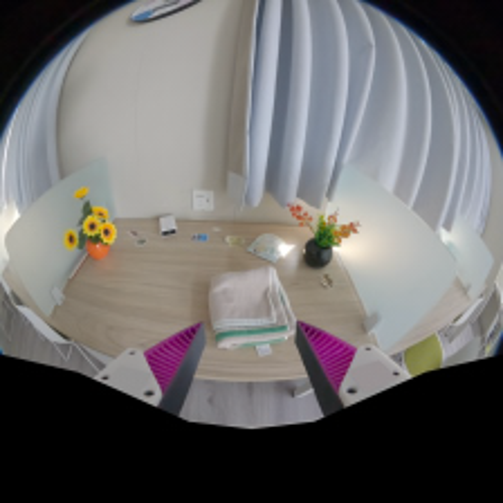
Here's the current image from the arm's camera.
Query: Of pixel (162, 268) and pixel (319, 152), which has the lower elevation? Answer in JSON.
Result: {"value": "pixel (162, 268)"}
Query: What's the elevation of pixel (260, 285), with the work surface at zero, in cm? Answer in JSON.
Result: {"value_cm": 5.8}
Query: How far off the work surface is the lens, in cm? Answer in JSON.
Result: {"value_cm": 43.5}
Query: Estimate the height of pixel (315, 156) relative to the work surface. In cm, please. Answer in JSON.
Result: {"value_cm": 33.3}
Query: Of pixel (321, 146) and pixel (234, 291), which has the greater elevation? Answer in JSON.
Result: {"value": "pixel (321, 146)"}
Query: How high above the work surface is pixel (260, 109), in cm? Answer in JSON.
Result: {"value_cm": 46.1}
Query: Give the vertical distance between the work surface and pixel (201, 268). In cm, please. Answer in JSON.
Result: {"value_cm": 0.0}
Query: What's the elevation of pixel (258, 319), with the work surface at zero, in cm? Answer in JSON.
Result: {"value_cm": 4.5}
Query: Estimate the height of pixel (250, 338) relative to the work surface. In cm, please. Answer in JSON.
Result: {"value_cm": 3.9}
